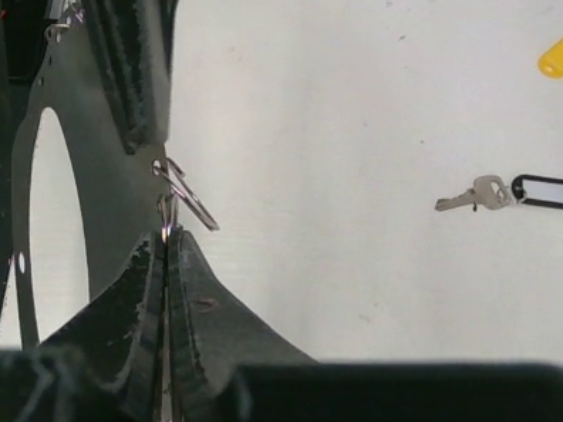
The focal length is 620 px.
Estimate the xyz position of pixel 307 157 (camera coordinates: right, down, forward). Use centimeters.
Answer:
(1.7, -3.9, 44.7)

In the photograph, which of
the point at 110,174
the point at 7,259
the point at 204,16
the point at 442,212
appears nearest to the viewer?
the point at 110,174

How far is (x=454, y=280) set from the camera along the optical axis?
0.43 meters

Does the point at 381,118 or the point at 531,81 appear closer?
the point at 381,118

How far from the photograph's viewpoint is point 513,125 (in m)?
0.48

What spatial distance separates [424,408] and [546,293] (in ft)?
1.42

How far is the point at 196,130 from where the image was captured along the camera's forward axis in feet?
1.45

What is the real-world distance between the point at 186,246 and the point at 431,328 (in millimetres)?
309

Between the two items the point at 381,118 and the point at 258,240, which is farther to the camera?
the point at 381,118

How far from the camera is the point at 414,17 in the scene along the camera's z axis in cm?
51.2

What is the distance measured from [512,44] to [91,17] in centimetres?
47.1

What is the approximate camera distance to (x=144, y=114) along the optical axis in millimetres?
118

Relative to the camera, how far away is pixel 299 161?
445mm

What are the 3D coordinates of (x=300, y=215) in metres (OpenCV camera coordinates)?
(0.011, 0.002, 0.428)

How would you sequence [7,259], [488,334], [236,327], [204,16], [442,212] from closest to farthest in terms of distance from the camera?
1. [236,327]
2. [7,259]
3. [488,334]
4. [442,212]
5. [204,16]

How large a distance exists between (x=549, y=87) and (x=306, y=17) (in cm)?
19.1

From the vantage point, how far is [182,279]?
0.11m

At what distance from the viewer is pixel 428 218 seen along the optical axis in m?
0.44

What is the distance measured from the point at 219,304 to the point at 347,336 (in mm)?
312

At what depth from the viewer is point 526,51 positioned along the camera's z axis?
51.3 centimetres

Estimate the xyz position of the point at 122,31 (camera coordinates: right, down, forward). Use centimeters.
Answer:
(-2.9, -3.2, 10.6)

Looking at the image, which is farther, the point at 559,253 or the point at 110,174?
the point at 559,253

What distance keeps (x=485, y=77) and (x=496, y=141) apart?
5.6 cm
